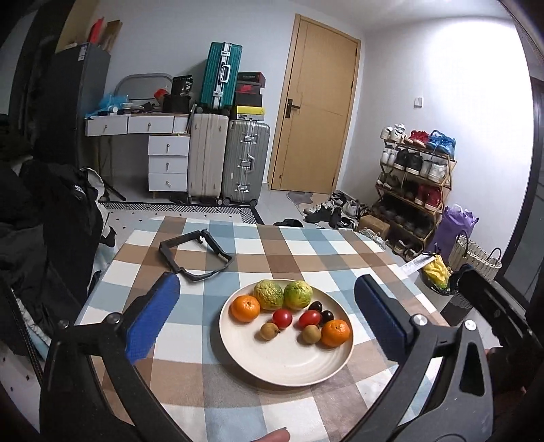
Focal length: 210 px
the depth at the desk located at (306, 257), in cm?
Estimated at 47.5 cm.

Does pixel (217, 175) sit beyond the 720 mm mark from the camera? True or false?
True.

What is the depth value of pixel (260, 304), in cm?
About 29.5 cm.

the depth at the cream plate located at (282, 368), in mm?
Somewhere near 215 mm.

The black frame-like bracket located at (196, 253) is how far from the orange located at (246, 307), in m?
0.199 m or so.

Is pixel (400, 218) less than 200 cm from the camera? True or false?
True.

